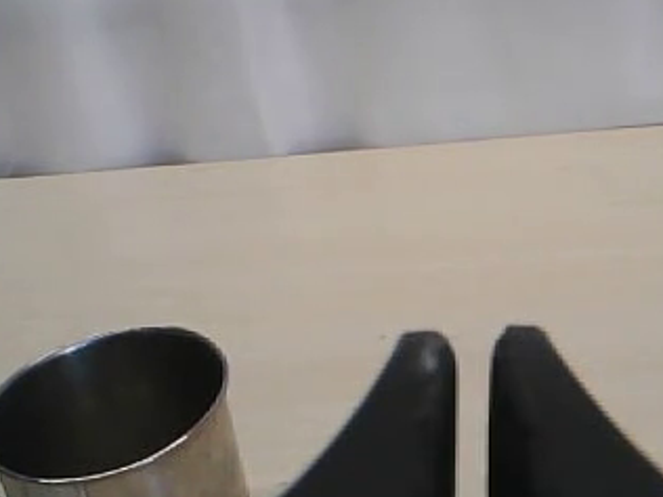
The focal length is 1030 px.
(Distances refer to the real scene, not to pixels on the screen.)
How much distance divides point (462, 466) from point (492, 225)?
204mm

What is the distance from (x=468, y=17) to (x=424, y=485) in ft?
1.989

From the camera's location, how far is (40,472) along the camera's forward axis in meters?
0.390

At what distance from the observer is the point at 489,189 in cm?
63.7

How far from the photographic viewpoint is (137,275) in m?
0.605

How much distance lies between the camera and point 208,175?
717mm

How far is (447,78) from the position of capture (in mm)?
683

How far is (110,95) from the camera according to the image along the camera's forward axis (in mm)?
722

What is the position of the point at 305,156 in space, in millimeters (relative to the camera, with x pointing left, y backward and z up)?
(18, -724, 65)

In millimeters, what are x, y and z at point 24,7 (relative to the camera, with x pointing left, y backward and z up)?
(200, -694, 159)

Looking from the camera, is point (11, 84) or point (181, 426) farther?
point (11, 84)

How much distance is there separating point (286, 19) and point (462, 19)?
0.116m

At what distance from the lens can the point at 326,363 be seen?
50.3cm

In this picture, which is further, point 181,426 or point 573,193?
point 573,193

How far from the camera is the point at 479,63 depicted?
67.5 cm

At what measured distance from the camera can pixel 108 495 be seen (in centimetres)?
33.9

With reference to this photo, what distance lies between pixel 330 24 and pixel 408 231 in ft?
0.524

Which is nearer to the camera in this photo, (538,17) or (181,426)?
(181,426)

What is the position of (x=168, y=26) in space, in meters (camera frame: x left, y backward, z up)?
(0.107, -0.689, 0.147)

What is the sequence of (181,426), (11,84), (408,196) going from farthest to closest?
(11,84) > (408,196) > (181,426)

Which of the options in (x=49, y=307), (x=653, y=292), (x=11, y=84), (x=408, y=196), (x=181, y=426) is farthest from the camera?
(x=11, y=84)

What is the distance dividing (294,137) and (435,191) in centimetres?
12.5

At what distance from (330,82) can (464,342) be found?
25.9cm
